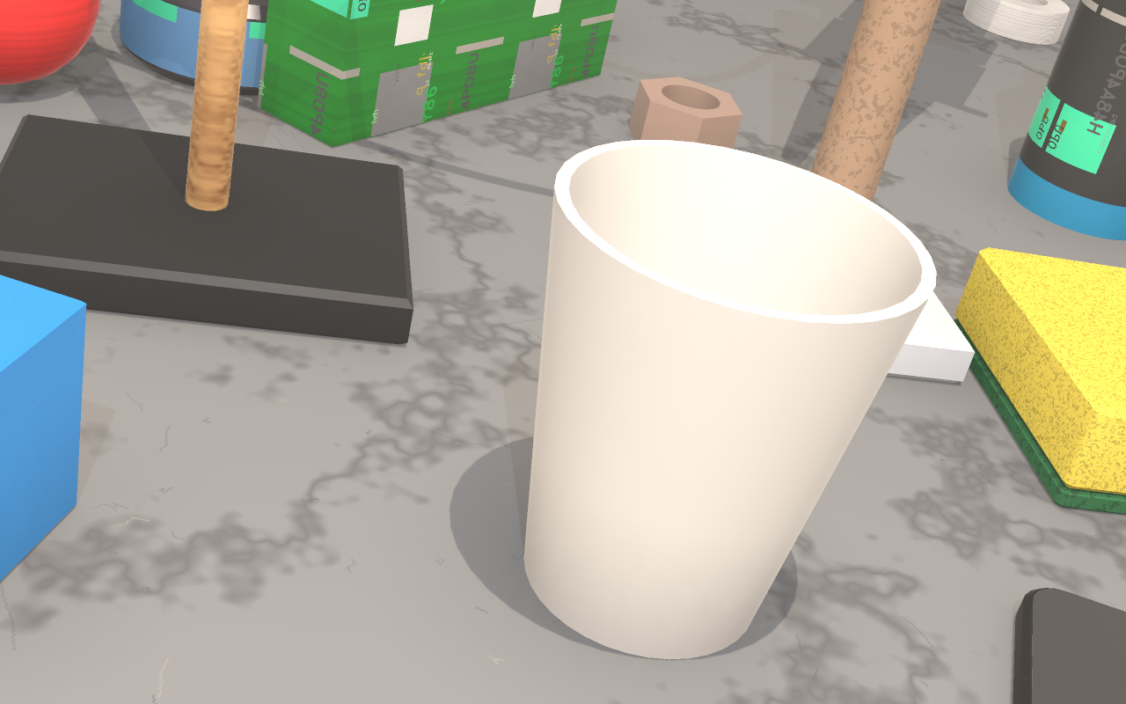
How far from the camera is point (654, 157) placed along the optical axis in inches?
12.90

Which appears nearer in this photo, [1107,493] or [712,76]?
[1107,493]

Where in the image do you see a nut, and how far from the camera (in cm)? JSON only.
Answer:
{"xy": [684, 113], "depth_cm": 56.8}

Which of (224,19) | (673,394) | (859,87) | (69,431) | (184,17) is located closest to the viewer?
(673,394)

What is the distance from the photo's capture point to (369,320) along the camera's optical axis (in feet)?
1.34

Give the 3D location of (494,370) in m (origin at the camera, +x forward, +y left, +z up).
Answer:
(0.413, 0.019, -0.005)

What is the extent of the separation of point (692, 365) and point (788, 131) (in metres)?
0.38

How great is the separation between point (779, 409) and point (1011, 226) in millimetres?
349

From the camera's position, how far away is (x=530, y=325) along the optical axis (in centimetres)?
44.0

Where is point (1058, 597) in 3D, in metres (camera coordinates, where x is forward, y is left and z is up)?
(0.360, -0.122, -0.061)

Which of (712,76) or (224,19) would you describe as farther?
(712,76)

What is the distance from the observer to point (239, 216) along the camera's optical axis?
429mm

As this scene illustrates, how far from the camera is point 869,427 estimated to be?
43.0cm

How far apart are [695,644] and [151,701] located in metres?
0.12

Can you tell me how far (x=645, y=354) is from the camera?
0.910 ft

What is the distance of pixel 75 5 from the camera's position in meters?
0.49

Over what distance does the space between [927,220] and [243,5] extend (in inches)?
11.70

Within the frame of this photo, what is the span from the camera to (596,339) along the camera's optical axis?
0.933ft
